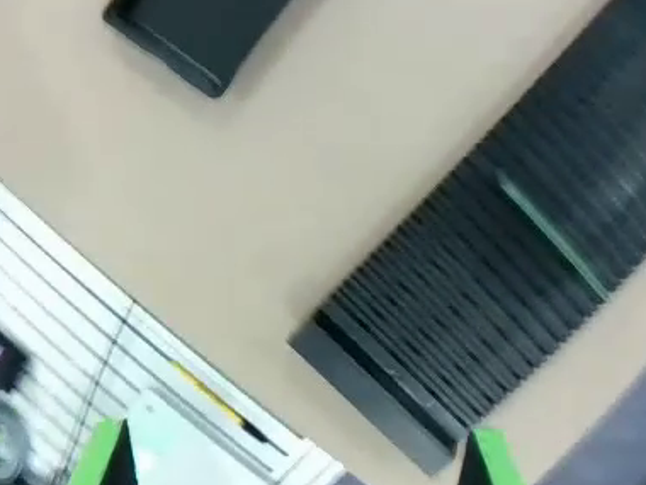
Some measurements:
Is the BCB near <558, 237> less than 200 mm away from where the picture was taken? No
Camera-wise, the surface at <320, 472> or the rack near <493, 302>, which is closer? The rack near <493, 302>
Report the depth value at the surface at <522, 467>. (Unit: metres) Around 0.541 m
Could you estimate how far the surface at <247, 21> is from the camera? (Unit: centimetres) Around 51.1 cm
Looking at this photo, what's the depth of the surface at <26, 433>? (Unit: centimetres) Around 71.7 cm
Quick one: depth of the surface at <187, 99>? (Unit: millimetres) Around 523 mm
